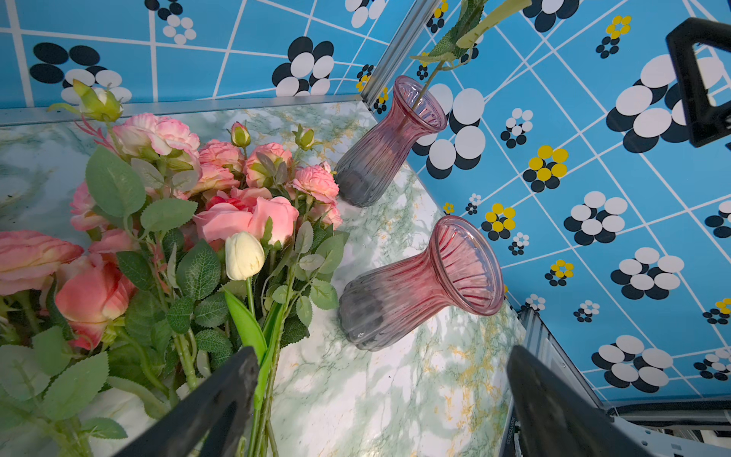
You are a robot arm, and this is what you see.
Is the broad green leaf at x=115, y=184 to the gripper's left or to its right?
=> Left
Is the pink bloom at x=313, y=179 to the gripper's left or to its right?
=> Left
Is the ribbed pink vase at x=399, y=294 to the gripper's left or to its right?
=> Right
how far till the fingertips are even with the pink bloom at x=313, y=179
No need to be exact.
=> Around 0.27 metres
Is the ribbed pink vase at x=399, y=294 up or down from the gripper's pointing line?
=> Down
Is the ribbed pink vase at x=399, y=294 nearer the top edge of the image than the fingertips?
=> Yes
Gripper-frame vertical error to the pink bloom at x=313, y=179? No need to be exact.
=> Down: 0.03 metres
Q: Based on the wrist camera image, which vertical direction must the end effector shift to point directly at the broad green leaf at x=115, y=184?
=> Up
